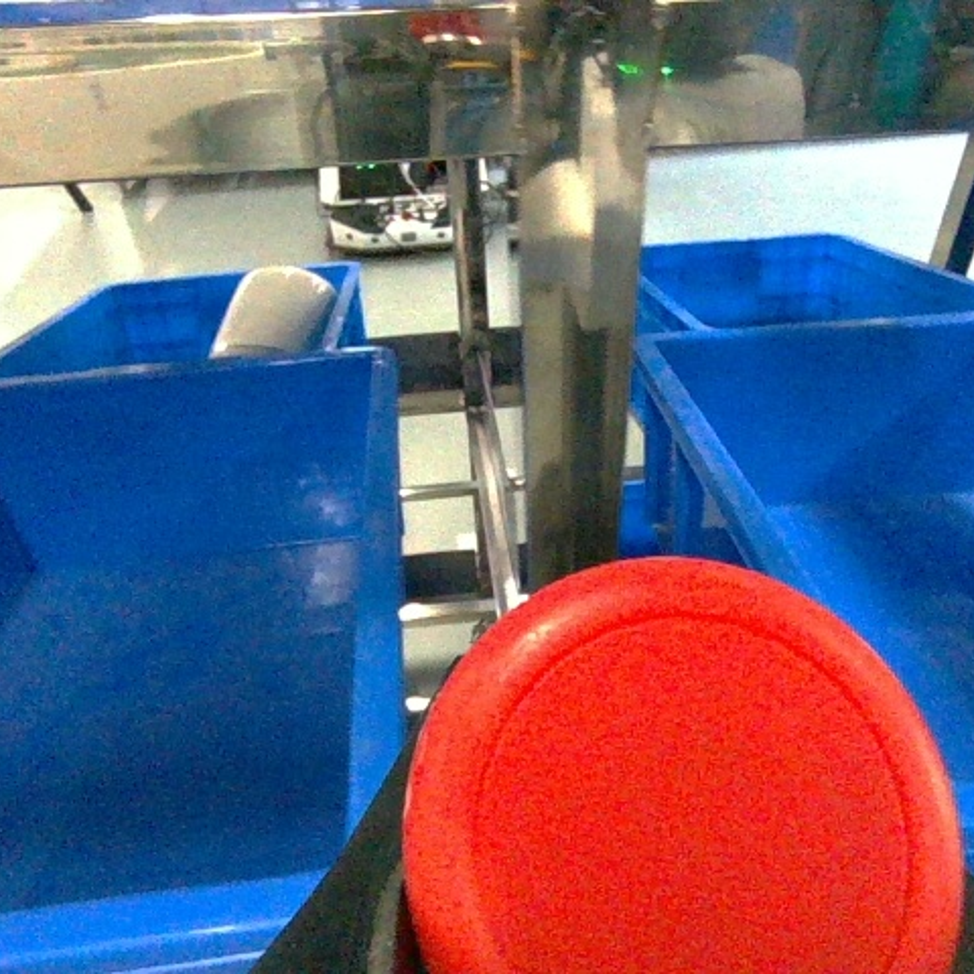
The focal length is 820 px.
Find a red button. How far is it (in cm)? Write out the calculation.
Pixel: (684, 780)
Edge pixels: (410, 766), (944, 766)
Size in the image = 944 − 410 = 534 px
Real size ≈ 4.1 cm
Distance from the camera = focal length × real size ÷ size in the image = 820 × 4.1 ÷ 534 = 6.3 cm
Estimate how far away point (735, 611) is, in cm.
6.3
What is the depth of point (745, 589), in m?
0.06
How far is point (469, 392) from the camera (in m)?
1.06
